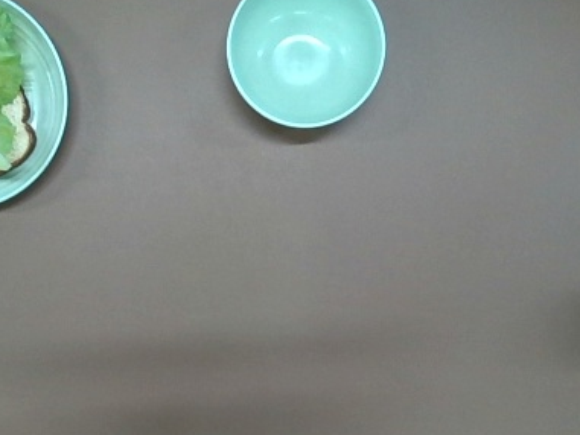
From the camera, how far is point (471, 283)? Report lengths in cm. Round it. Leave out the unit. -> 59
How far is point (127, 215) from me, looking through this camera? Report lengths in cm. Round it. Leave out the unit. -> 55
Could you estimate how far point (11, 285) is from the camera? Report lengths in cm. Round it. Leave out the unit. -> 54
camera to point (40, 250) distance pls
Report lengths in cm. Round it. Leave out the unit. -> 54
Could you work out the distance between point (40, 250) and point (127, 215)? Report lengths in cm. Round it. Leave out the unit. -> 9
